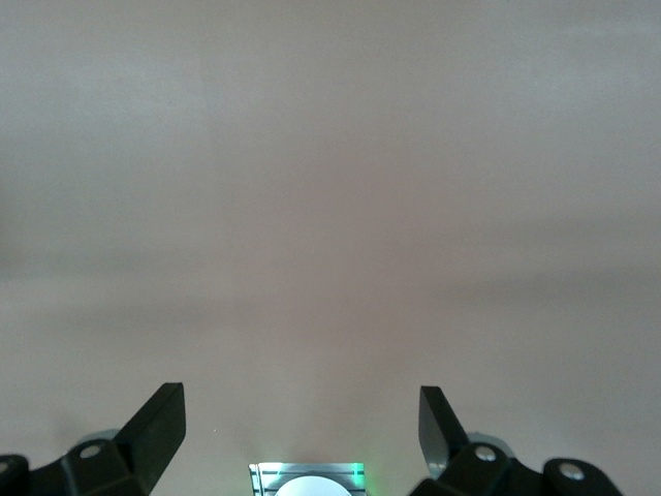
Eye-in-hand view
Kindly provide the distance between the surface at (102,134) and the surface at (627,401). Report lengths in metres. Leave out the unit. 0.857
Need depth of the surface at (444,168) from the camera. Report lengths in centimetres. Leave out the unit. 52.8
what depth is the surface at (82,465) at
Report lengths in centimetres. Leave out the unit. 10.0
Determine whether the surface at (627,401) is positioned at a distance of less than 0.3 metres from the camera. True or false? false
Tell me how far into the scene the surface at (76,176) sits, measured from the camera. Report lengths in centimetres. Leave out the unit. 55.9
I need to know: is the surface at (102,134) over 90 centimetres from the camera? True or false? false
